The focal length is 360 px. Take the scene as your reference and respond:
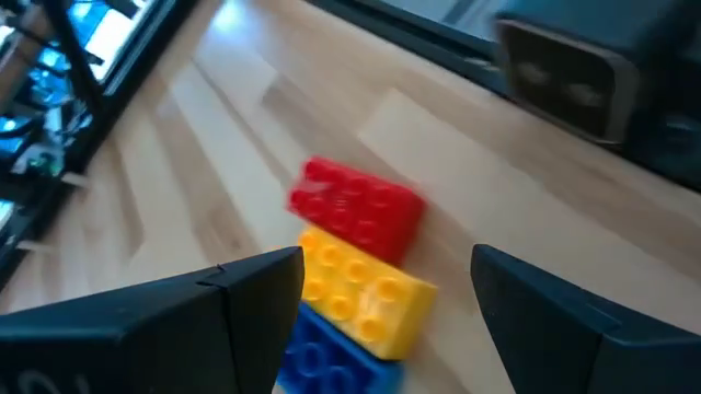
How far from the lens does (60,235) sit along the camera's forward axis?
0.400 meters

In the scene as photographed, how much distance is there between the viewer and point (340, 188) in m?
0.157

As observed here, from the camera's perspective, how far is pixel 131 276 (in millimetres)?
281

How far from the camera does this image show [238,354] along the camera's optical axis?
0.207ft

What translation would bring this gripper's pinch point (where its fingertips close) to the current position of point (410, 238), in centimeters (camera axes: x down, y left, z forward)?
(-0.3, -1.3, 4.0)

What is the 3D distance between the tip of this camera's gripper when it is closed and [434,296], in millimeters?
40

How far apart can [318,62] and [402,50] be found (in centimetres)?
6.2

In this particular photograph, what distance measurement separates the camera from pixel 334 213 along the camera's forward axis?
0.507ft

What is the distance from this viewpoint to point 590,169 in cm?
12.1

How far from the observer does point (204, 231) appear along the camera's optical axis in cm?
24.1

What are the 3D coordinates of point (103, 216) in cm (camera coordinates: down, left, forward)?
(1.6, 24.9, 34.8)

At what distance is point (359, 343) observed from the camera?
0.131m

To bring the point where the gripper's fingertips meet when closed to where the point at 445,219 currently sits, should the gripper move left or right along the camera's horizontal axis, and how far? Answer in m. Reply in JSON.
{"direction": "right", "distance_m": 0.027}

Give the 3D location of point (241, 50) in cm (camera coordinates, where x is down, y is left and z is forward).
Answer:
(-12.1, 9.2, 28.6)

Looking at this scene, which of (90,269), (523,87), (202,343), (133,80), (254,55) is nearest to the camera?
(202,343)

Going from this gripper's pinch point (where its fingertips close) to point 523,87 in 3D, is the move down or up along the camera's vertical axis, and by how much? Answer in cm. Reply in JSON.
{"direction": "up", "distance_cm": 5.7}

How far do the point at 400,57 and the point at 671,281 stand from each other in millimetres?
146

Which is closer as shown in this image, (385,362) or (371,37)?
(385,362)

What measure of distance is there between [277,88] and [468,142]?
146 mm

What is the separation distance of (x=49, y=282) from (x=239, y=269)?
433 millimetres

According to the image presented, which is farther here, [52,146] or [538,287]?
[52,146]

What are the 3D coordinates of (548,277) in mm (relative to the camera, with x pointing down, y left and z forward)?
(18, -44, 80)

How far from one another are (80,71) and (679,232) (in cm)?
50.6

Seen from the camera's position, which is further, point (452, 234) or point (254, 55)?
point (254, 55)

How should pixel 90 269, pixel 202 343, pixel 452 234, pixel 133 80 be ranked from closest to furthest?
pixel 202 343
pixel 452 234
pixel 90 269
pixel 133 80

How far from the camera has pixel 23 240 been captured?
431 mm

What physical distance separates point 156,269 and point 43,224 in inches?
11.36
